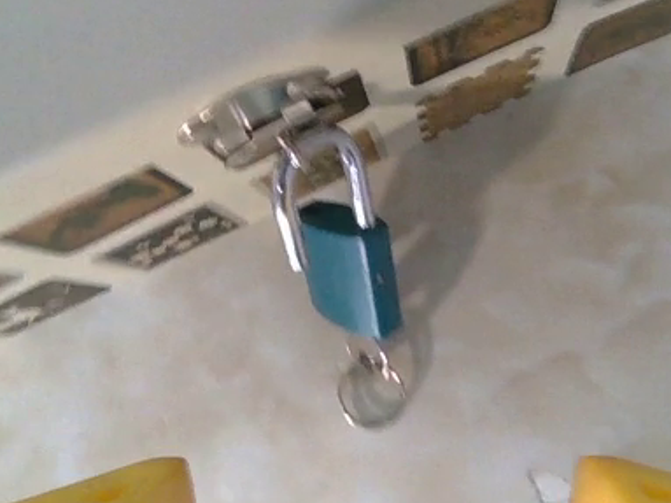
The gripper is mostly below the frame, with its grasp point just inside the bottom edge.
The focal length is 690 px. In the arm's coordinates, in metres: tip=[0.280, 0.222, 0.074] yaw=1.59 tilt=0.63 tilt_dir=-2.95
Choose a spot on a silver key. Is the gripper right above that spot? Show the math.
Silver key: pixel (374, 391)
Going straight down, the gripper lands at: (418, 434)
Error right in the picture ≈ -0.010 m
Error up in the picture ≈ 0.009 m
Picture right, in the arm's axes = (cos(yaw), sin(yaw)) = (cos(1.59), sin(1.59)) = (-0.019, 1.000)
Picture up, in the arm's axes = (-sin(yaw), cos(yaw)) = (-1.000, -0.019)
Move = error right × picture right + error up × picture up = -0.010 × (-0.019, 1.000) + 0.009 × (-1.000, -0.019) = (-0.009, -0.010) m
New position = tip + move = (0.280, 0.222) + (-0.009, -0.010) = (0.271, 0.212) m
Distance to move = √((-0.009)² + (-0.010)²) = 0.013 m
Lined up (within 0.02 m)? 0.013 < 0.02, so yes
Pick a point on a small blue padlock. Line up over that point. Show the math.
Small blue padlock: pixel (349, 269)
Going straight down, the gripper lands at: (418, 434)
Error right in the picture ≈ -0.010 m
Error up in the picture ≈ 0.035 m
Picture right, in the arm's axes = (cos(yaw), sin(yaw)) = (cos(1.59), sin(1.59)) = (-0.019, 1.000)
Picture up, in the arm's axes = (-sin(yaw), cos(yaw)) = (-1.000, -0.019)
Move = error right × picture right + error up × picture up = -0.010 × (-0.019, 1.000) + 0.035 × (-1.000, -0.019) = (-0.035, -0.011) m
New position = tip + move = (0.280, 0.222) + (-0.035, -0.011) = (0.245, 0.211) m
Distance to move = √((-0.035)² + (-0.011)²) = 0.037 m
Lined up before moving (within 0.02 m)? 0.037 ≥ 0.02, so no
